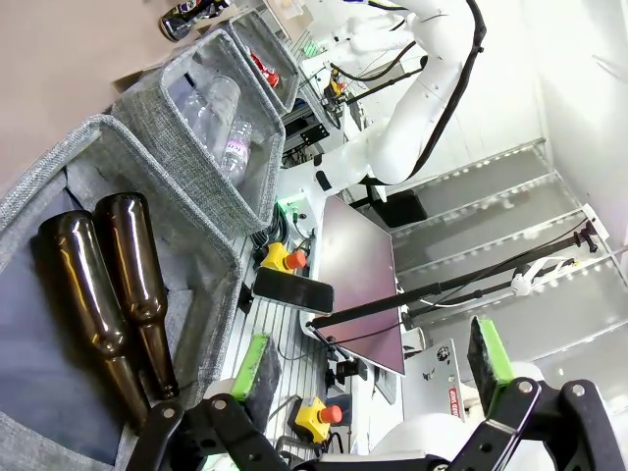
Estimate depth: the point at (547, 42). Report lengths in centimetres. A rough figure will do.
Estimated at 235 cm.
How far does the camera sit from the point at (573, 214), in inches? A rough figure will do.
About 106 in.
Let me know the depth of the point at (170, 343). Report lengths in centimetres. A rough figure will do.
It's 34 cm away.
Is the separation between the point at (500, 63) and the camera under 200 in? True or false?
true
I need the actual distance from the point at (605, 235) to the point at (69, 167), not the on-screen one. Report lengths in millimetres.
approx 763 mm
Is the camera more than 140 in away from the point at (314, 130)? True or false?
false
